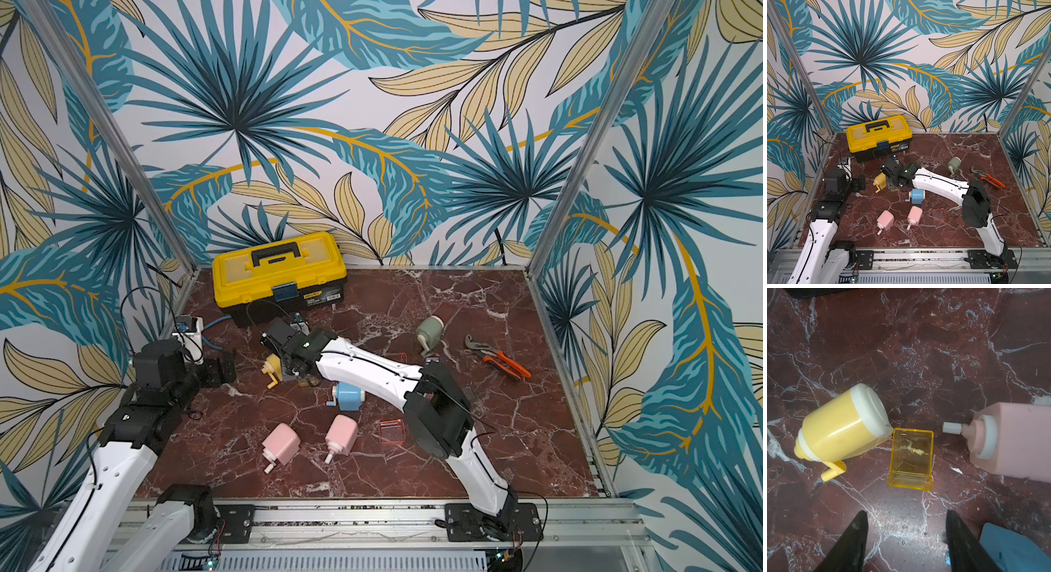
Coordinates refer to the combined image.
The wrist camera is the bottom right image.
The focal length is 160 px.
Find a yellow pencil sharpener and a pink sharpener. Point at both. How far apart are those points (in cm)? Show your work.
Yellow pencil sharpener: pixel (840, 430), depth ≈ 12.6 cm
Pink sharpener: pixel (1034, 445), depth ≈ 11.3 cm
Difference in the image plane ≈ 14.4 cm
Depth difference = 12.6 - 11.3 = 1.3 cm
Distance = sqrt(difference in the image plane^2 + depth difference^2) = sqrt(14.4^2 + 1.3^2) = 14.5 cm
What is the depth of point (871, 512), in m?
0.202
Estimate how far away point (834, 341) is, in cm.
22.2
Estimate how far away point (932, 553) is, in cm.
19.1
